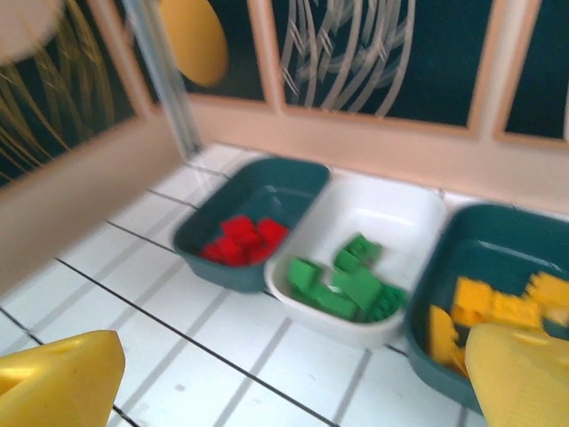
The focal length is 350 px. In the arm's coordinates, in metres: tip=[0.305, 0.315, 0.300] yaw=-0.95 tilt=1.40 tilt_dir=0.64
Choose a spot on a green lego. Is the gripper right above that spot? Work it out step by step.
Green lego: pixel (305, 273)
Where the gripper would land: below the picture
Offset right in the picture ≈ -0.009 m
Offset up in the picture ≈ 0.246 m
Picture right, in the arm's axes = (cos(yaw), sin(yaw)) = (cos(-0.95), sin(-0.95)) = (0.582, -0.813)
Picture up, in the arm's axes = (-sin(yaw), cos(yaw)) = (0.813, 0.582)
Move = offset right × picture right + offset up × picture up = -0.009 × (0.582, -0.813) + 0.246 × (0.813, 0.582) = (0.195, 0.150) m
Goal = tip + move = (0.305, 0.315) + (0.195, 0.150) = (0.500, 0.465) m
Length of the move = √(0.195² + 0.150²) = 0.246 m
Lined up (within 0.02 m)? 0.246 ≥ 0.02, so no
